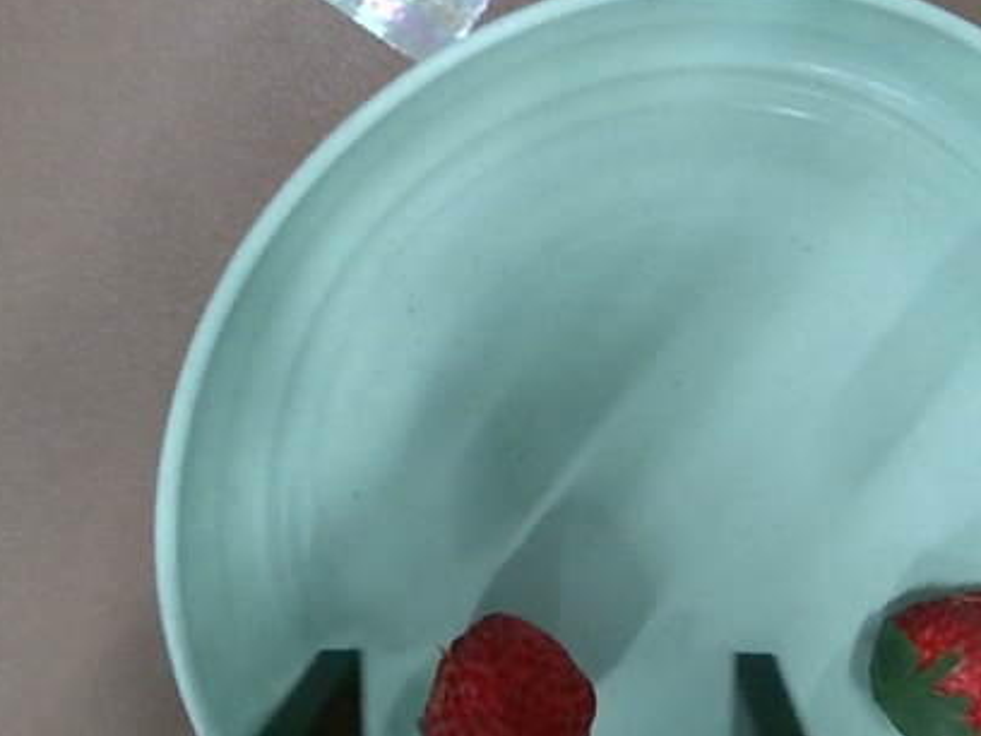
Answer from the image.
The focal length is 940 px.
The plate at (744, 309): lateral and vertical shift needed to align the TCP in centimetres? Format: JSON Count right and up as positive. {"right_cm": 3.7, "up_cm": 6.7}
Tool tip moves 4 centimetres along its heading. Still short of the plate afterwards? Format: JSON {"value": false}
